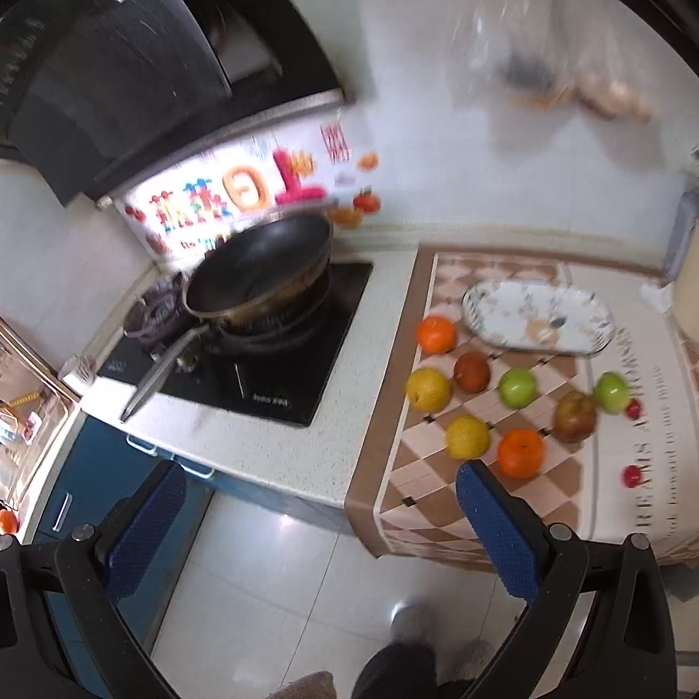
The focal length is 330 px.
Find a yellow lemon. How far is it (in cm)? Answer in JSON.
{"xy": [429, 389], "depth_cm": 39.6}
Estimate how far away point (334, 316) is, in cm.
58.5
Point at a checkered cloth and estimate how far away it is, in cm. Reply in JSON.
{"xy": [423, 520], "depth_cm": 33.4}
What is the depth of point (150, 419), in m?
0.58
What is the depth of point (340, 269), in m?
0.67
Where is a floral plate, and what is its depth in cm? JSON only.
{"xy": [512, 314], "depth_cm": 46.3}
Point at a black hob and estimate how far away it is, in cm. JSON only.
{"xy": [279, 386], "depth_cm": 52.4}
